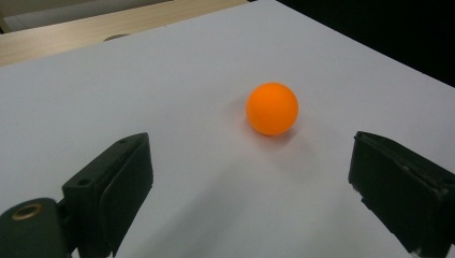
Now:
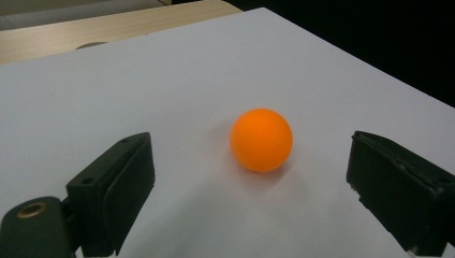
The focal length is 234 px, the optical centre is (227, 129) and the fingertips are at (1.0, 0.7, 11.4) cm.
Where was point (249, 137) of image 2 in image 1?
[263, 105]
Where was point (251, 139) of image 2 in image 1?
[264, 107]
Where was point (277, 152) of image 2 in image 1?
[285, 118]
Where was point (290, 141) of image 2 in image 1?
[296, 109]
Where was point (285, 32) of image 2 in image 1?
[291, 21]
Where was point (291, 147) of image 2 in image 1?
[297, 114]
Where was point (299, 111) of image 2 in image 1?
[305, 88]
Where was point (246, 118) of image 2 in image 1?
[259, 91]
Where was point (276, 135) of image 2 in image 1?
[284, 105]
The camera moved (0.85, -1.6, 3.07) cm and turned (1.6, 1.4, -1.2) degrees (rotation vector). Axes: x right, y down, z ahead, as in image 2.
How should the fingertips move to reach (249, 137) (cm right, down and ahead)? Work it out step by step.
Same point in image 1: (263, 105)
Lens distortion: small
Corrected for the turn = (263, 105) rotated by (-1.6, -1.4, 1.2) degrees = (258, 112)
Parallax in y = 112 - 137 = -25 px
Pixels from centre = 112 - 129 = -17 px
Depth = (focal length * move down - pixels from centre * move ahead) / parallax = (234 * (-1.6) - (-17) * 3.07) / (-25) = (-374.4 - (-52.19)) / (-25) = -322.21 / (-25) = 12.9 cm
Right of the camera = (x - centre x) * depth / focal length = (249 - 227) * 12.9 / 234 = 1.2 cm
Down from the camera = (y - centre y) * depth / focal length = (137 - 129) * 12.9 / 234 = 0.4 cm
From the fingertips = (right, down, depth) - fingertips = (1.2, 0.4, 12.9) - (1.0, 0.7, 11.4) = (0.2, -0.3, 1.5) cm
Between the fingers? no
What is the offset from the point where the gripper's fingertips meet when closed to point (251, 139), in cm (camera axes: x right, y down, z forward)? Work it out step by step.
Same point in image 1: (264, 107)
Lens distortion: small
Corrected for the turn = (264, 107) rotated by (-1.6, -1.4, 1.2) degrees = (258, 114)
Parallax in y = 114 - 139 = -25 px
Pixels from centre = 114 - 129 = -15 px
Depth = (focal length * move down - pixels from centre * move ahead) / parallax = (234 * (-1.6) - (-15) * 3.07) / (-25) = (-374.4 - (-46.05)) / (-25) = -328.35 / (-25) = 13.1 cm
Right of the camera = (x - centre x) * depth / focal length = (251 - 227) * 13.1 / 234 = 1.3 cm
Down from the camera = (y - centre y) * depth / focal length = (139 - 129) * 13.1 / 234 = 0.6 cm
From the fingertips = (right, down, depth) - fingertips = (1.3, 0.6, 13.1) - (1.0, 0.7, 11.4) = (0.3, -0.1, 1.7) cm
Between the fingers? no
